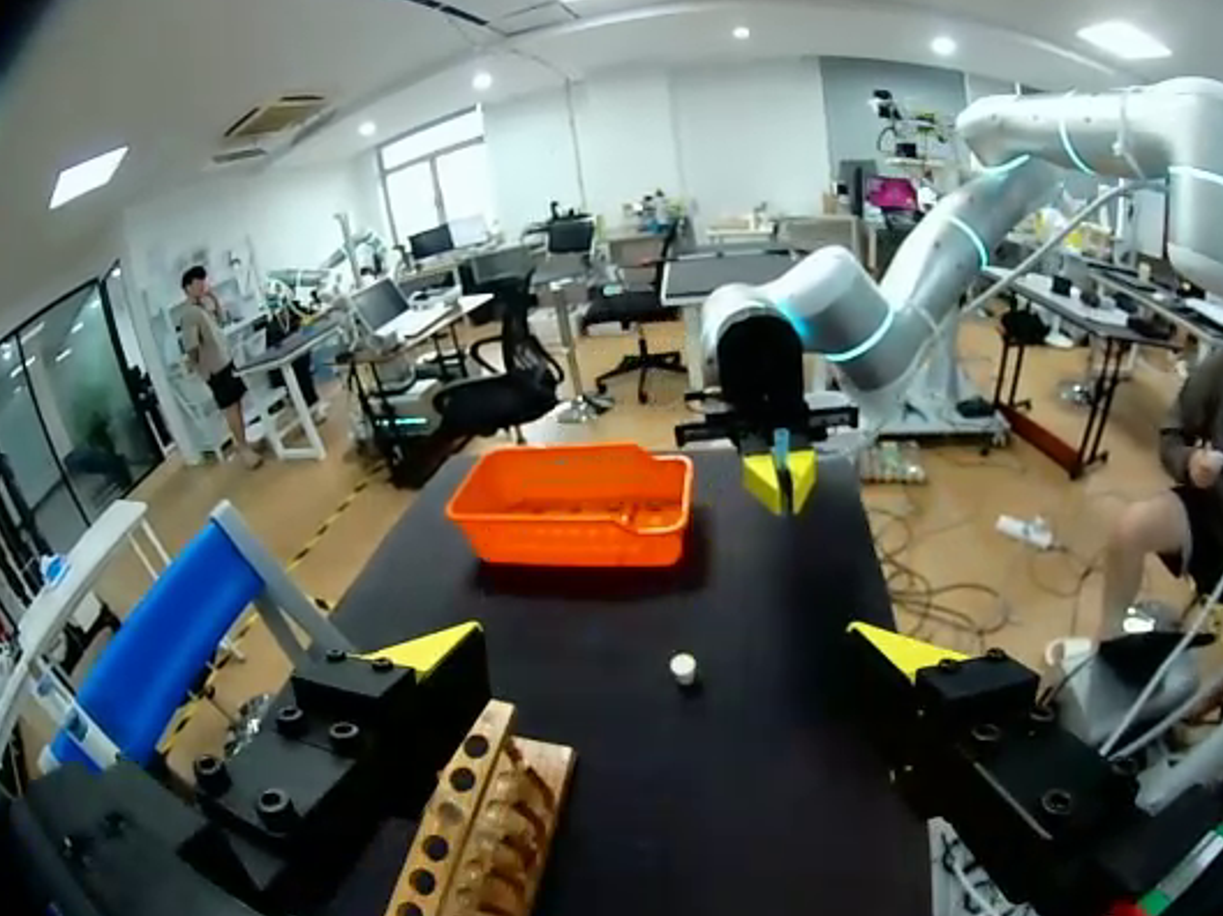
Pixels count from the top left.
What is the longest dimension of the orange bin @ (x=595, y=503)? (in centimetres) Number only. 31.6
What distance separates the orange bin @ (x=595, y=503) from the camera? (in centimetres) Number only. 67.5
